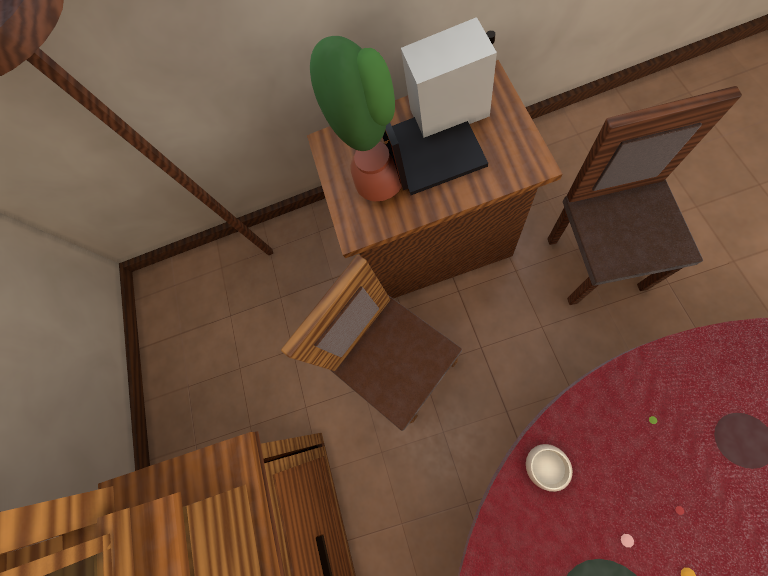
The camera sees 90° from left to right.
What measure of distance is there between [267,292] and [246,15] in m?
1.61

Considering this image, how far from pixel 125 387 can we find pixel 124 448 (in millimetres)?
387

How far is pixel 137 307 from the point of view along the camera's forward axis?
2851mm

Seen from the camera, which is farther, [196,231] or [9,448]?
[196,231]

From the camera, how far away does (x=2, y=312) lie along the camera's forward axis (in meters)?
1.97

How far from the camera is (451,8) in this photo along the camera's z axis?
72.58 inches

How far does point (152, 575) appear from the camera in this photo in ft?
3.20

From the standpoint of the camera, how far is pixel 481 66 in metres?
1.41

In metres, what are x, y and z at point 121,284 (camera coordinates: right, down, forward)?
(-1.914, -0.026, 2.827)

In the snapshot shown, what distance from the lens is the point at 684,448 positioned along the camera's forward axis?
1.36 meters

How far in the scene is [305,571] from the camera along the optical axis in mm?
1544

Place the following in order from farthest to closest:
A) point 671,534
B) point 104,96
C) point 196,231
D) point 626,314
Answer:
1. point 196,231
2. point 626,314
3. point 104,96
4. point 671,534

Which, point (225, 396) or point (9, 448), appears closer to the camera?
point (9, 448)

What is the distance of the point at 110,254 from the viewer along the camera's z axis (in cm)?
276.1

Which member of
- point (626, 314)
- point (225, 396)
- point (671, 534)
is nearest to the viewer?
point (671, 534)

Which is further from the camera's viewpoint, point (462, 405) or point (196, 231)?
point (196, 231)

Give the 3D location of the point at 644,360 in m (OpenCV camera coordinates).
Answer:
(0.980, 0.273, 1.458)

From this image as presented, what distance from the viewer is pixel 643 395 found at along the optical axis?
142.5 centimetres

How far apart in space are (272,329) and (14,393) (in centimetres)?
129.5

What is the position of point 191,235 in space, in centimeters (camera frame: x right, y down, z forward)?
(-141.2, -38.5, 284.4)

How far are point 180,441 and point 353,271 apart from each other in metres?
1.90

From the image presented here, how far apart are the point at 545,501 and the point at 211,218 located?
2.57 m

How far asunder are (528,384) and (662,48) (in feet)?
7.76
